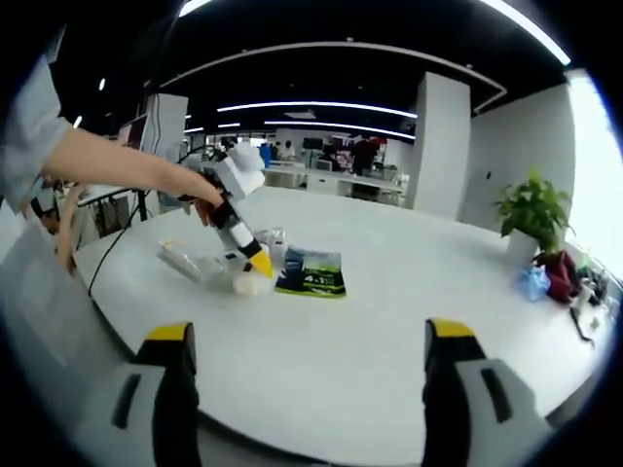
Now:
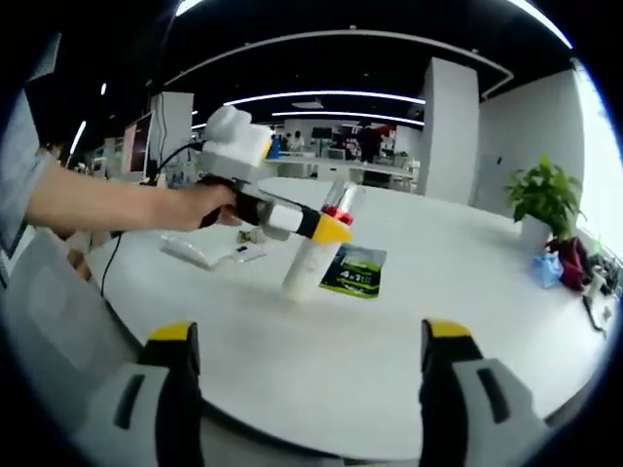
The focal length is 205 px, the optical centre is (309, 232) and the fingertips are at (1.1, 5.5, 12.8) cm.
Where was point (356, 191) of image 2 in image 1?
[344, 202]
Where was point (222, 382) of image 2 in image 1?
[211, 384]
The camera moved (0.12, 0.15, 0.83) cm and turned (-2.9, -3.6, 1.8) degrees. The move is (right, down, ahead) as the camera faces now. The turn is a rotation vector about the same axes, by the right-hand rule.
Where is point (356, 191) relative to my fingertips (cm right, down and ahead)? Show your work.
Match in image 1: (344, 202)
Lens distortion: small
Without the rotation = (344, 202) rotated by (2.9, 3.6, -1.8) degrees = (357, 190)
Shift in x = 357 − 356 = 1 px, too small to triangulate
Estimated depth ≈ 23.9 cm
Right of the camera ≈ 5.7 cm
Down from the camera ≈ -5.0 cm
Offset = (right, down, depth) − fingertips = (5.7, -5.0, 23.9) − (1.1, 5.5, 12.8) = (4.6, -10.5, 11.1) cm
Would closing now pinch that exact spot? no
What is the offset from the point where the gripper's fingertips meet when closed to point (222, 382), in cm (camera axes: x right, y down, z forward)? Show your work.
Match in image 1: (211, 384)
Lens distortion: too large to triangulate
Estimated depth ≈ 14.9 cm
Right of the camera ≈ -8.7 cm
Down from the camera ≈ 15.0 cm
Offset = (right, down, depth) − fingertips = (-8.7, 15.0, 14.9) − (1.1, 5.5, 12.8) = (-9.8, 9.5, 2.1) cm
Would closing now pinch that exact spot? no
